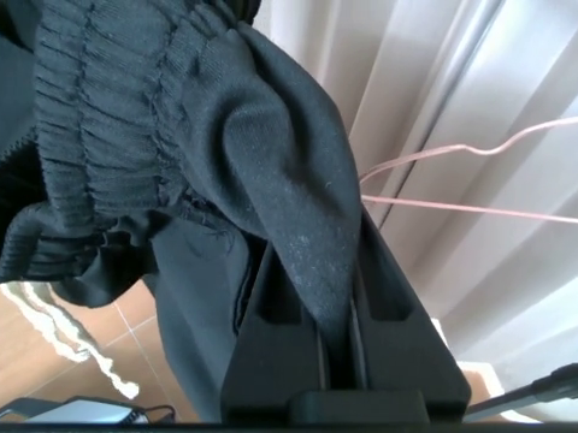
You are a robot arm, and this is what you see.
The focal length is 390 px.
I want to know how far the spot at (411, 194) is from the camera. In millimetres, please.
1043

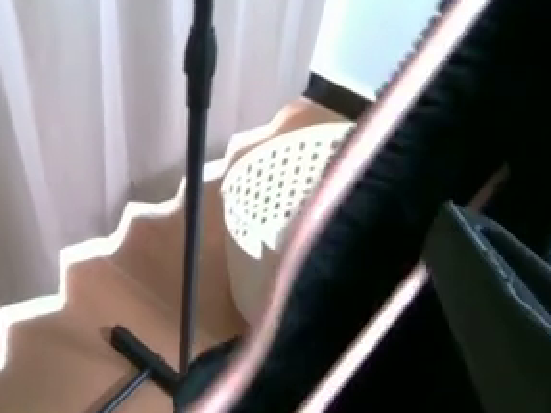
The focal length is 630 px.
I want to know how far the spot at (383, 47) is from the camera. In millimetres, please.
1691

